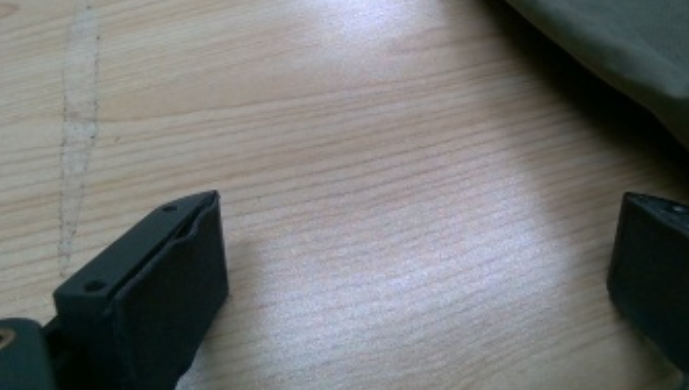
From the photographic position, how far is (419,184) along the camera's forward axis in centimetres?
11.3

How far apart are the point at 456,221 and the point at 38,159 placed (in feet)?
0.360

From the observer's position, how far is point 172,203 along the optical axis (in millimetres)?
86

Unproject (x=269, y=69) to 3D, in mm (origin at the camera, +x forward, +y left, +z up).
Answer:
(133, 22, 37)

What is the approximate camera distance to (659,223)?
73mm

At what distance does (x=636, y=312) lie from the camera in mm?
81

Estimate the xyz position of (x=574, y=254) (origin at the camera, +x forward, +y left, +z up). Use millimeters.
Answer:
(102, -54, -14)

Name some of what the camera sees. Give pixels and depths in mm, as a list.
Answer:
- shorts (683, 36): 119 mm

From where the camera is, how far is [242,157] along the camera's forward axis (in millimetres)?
119

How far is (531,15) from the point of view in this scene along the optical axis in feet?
0.356

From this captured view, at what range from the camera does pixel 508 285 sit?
10.0 cm

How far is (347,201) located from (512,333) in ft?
0.160

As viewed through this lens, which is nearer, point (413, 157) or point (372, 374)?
point (372, 374)

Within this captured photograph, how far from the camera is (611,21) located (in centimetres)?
12.0

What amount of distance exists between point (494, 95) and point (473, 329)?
65mm

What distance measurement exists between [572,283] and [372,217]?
0.160ft
